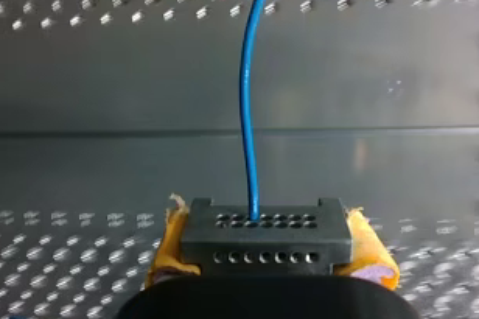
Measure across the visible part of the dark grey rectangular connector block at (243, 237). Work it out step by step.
Actual size ~ 4.2 cm
Edge pixels: (182, 237), (350, 237)
Size in pixels = 350 - 182 = 168 px
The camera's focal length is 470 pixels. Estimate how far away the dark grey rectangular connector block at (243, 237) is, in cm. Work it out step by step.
Depth = focal length * actual size / size in pixels = 470 * 4.2 / 168 = 11.8 cm
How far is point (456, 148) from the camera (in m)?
0.253
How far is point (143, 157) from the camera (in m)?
0.289
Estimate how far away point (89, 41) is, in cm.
28.3
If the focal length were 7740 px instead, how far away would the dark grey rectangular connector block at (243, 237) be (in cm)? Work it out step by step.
Depth = focal length * actual size / size in pixels = 7740 * 4.2 / 168 = 193.5 cm
